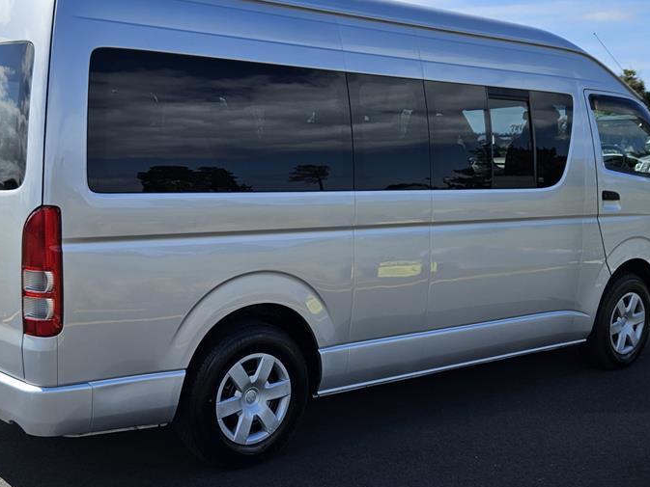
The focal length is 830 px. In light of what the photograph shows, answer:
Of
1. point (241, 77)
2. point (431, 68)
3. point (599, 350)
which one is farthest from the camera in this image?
point (599, 350)

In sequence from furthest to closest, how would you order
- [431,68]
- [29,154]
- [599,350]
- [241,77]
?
[599,350]
[431,68]
[241,77]
[29,154]

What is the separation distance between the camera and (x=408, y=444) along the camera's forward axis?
4.85 m

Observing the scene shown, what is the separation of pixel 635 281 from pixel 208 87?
159 inches

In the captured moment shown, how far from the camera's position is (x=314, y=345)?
4.56 m

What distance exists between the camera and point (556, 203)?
5785mm

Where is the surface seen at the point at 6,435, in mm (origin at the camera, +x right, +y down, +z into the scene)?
(-1866, 1125, 4739)

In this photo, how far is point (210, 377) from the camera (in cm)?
406

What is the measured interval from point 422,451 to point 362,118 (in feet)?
6.28

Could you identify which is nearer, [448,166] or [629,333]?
[448,166]

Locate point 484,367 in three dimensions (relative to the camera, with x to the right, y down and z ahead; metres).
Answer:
(1.25, 0.99, 6.65)

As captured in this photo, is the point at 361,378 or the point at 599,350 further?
the point at 599,350

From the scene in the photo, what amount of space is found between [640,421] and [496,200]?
168cm

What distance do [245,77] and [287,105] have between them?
281mm

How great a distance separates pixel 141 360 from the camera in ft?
12.6

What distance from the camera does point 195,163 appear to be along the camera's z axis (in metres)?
3.95

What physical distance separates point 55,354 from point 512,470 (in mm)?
2484

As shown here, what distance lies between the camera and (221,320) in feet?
13.7

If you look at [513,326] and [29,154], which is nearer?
[29,154]

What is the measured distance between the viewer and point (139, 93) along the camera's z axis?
12.4 ft

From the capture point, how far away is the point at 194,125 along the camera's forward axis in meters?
3.97

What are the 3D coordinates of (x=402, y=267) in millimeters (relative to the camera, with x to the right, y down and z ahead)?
(444, 141, 4856)

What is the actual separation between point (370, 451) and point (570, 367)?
263 centimetres
